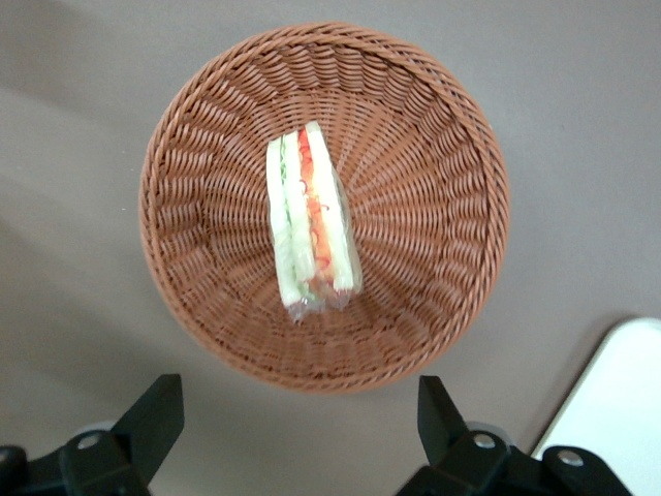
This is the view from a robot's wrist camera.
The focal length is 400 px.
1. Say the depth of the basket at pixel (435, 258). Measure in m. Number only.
0.36
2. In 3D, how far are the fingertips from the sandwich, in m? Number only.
0.13
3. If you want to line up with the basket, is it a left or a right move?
right
